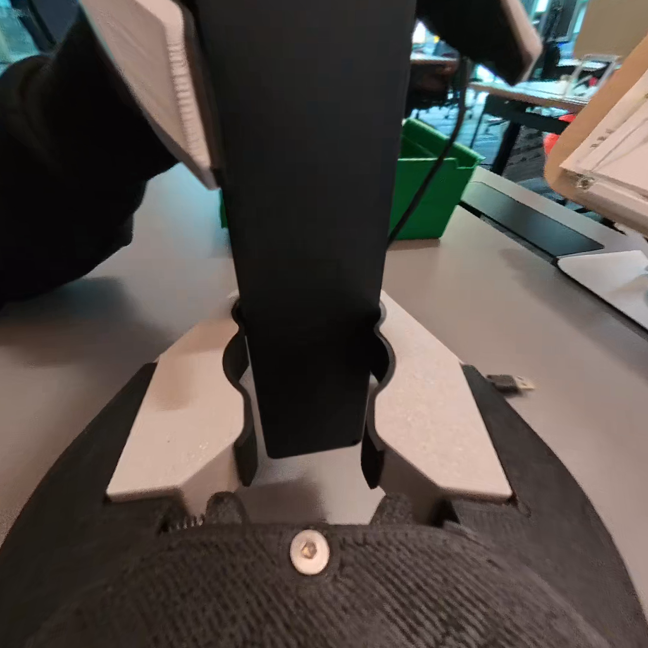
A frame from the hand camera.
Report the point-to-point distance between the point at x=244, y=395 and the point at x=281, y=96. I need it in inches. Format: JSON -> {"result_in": 2.7}
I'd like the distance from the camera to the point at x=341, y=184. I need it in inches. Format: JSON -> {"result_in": 3.3}
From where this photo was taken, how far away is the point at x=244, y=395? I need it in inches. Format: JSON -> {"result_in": 3.2}
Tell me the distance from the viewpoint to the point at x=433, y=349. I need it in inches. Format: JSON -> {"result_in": 3.9}
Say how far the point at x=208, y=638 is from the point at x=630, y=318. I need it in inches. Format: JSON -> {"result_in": 17.5}
